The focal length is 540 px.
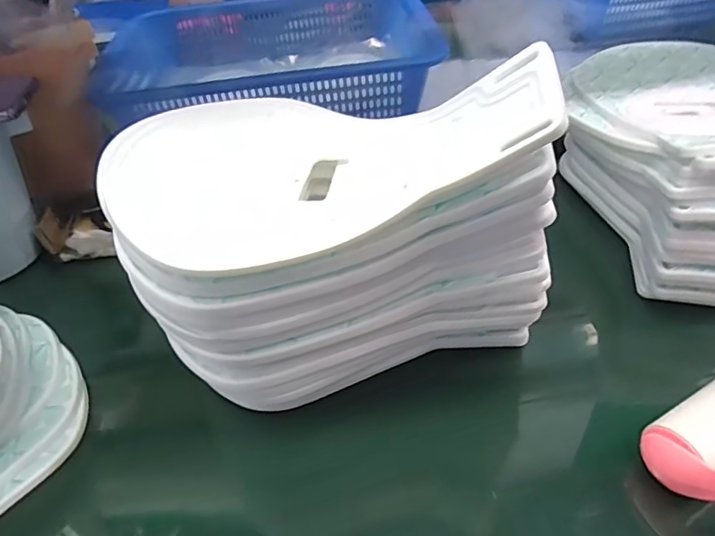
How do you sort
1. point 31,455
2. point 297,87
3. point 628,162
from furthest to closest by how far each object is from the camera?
1. point 297,87
2. point 628,162
3. point 31,455

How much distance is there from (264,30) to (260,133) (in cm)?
51.1

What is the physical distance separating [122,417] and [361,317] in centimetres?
51.1

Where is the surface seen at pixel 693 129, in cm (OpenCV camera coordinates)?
(27.9, -11.5, 44.7)

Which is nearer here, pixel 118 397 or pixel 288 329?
pixel 288 329

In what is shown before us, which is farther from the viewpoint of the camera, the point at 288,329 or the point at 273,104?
the point at 273,104

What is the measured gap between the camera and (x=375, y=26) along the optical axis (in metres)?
0.778

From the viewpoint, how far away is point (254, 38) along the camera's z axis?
79.8 centimetres

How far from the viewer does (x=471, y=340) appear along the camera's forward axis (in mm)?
405

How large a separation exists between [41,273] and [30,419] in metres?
0.222

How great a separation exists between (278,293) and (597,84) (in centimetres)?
39.1

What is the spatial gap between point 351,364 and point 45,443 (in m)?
0.219

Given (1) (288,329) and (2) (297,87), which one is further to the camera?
(2) (297,87)

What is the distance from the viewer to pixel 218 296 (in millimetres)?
282

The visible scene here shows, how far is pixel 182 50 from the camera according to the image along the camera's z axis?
2.520ft

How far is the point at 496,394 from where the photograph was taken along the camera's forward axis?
1.442 feet

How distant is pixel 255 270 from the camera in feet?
0.926

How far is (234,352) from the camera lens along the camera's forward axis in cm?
31.1

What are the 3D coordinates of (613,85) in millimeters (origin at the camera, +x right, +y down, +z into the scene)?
(238, -170, 502)

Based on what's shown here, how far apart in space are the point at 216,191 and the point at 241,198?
0.048 ft

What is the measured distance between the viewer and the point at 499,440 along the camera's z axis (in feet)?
1.480

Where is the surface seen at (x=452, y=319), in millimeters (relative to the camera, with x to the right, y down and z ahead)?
(63, 34, 355)

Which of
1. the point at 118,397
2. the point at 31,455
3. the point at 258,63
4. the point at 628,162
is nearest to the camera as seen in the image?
the point at 31,455
